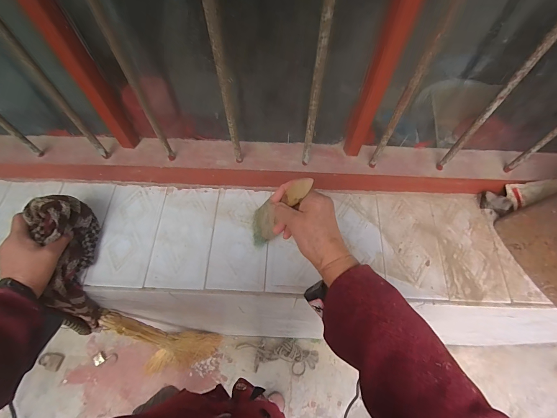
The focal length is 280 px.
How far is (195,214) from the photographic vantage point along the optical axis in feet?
1.655

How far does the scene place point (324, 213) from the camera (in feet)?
1.123

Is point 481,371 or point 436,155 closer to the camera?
point 436,155

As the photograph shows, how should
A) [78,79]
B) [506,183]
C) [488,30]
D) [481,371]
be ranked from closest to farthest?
1. [78,79]
2. [506,183]
3. [488,30]
4. [481,371]

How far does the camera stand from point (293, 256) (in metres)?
0.474

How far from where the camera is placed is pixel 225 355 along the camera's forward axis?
1.272 metres

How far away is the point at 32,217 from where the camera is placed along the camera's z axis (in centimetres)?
41.0

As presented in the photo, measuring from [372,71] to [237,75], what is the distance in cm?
18.6

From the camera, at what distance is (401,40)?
32.3 centimetres

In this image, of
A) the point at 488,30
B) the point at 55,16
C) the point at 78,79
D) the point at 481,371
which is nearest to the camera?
the point at 55,16

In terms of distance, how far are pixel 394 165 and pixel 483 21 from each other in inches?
15.90

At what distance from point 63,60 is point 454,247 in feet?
2.117

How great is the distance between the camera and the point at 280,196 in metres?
0.385

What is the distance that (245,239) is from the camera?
1.609ft

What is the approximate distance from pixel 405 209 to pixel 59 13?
0.568 metres

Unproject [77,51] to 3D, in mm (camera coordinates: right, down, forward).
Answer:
(-258, -203, 367)

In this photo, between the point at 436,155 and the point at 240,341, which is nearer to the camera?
the point at 436,155

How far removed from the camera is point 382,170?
0.489 m

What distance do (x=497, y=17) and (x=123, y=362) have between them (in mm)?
1711

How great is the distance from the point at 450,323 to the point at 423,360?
48.34 inches

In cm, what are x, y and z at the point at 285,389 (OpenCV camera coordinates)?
(2.9, 77.9, 122.2)

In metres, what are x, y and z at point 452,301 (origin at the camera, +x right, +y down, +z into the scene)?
(0.275, 0.146, 0.447)

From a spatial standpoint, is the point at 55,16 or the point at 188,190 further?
the point at 188,190
